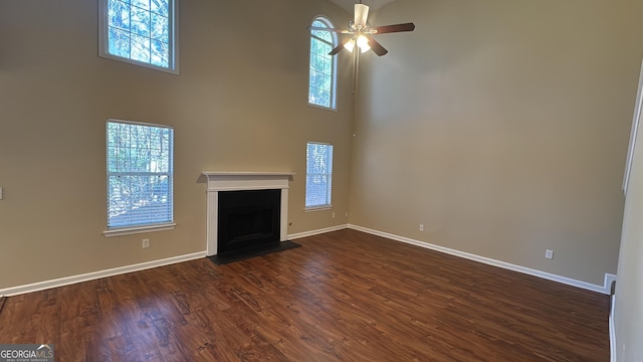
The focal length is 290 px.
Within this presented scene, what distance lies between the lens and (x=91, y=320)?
2646 mm

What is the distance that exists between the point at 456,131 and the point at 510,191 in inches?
50.5

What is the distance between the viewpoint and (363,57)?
6246mm

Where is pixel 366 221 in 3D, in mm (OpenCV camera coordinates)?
(996, 906, 6383)

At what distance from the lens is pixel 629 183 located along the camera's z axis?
287 centimetres

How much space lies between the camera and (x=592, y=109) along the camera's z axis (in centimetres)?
367

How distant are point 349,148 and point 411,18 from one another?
2804mm

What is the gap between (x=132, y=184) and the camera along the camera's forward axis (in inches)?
148

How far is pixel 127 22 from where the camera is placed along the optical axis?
360 cm

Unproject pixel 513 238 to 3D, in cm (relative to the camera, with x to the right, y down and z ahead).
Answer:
(293, 88, 436)

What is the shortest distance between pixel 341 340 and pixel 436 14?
17.7 feet

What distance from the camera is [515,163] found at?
431 cm

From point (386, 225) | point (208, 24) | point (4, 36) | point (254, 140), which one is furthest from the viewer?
point (386, 225)

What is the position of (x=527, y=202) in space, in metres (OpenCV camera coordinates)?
(3.04, 0.32, 4.22)

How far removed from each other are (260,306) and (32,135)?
3.04 metres

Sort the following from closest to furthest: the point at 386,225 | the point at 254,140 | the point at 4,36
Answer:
1. the point at 4,36
2. the point at 254,140
3. the point at 386,225

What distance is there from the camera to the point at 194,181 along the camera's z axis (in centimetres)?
427

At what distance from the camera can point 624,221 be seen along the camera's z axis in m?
3.07

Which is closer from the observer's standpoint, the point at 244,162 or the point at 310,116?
the point at 244,162

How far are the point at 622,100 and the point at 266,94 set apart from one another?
15.9 ft

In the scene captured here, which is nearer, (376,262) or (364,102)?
(376,262)

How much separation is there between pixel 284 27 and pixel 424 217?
4.29 meters
